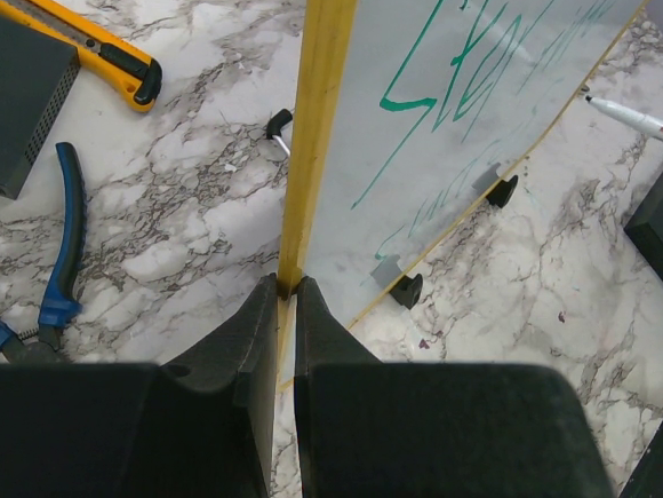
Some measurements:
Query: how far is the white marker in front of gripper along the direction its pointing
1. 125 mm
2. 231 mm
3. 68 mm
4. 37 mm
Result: 1
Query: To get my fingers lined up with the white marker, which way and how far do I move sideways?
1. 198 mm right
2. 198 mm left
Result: 1
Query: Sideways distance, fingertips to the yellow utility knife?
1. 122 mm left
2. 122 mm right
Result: 1
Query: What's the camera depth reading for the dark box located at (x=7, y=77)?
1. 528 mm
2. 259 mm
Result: 2
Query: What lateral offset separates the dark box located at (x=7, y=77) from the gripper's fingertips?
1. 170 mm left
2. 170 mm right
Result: 1
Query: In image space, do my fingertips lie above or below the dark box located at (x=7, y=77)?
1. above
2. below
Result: 2
